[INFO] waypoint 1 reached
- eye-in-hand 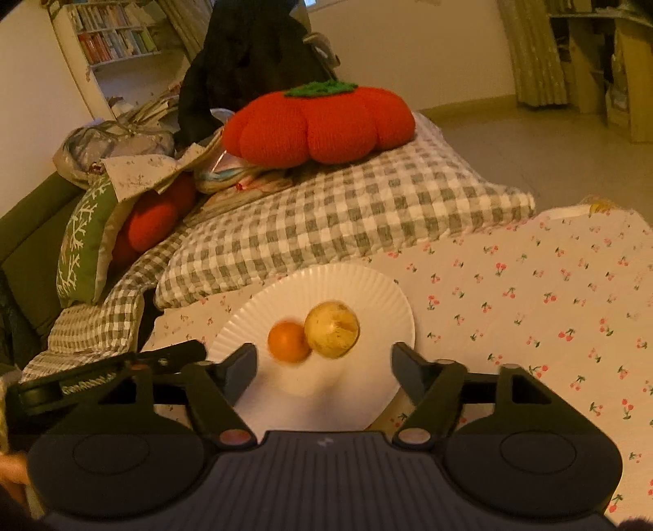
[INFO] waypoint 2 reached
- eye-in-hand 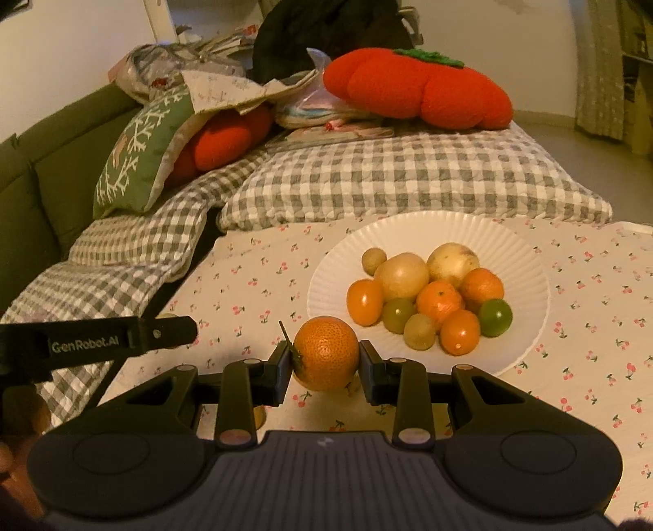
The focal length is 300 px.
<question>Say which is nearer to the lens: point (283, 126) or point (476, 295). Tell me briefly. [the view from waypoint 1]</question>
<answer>Closer: point (476, 295)</answer>
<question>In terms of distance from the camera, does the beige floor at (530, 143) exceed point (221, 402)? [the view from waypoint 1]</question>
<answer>yes</answer>
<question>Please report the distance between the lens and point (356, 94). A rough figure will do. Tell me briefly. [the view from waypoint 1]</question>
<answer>Point (356, 94) sits about 46 centimeters away.</answer>
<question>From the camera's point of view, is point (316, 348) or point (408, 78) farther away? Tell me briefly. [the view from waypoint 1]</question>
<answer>My answer is point (408, 78).</answer>
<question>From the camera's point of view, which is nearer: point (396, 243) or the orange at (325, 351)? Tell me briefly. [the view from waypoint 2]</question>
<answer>The orange at (325, 351), by the look of it.</answer>
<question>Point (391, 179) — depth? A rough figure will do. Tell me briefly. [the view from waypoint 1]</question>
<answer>38 centimeters.</answer>
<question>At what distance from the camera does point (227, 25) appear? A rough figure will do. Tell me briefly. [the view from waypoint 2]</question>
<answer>Estimated at 146 centimeters.</answer>
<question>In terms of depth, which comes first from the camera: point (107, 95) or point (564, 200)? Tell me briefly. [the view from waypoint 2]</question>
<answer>Point (564, 200) is nearer.</answer>
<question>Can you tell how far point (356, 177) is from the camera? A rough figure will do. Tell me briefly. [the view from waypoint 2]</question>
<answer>I'd say 40 centimeters.</answer>
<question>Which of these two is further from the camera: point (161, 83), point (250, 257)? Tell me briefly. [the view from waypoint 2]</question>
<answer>Point (161, 83) is the more distant one.</answer>
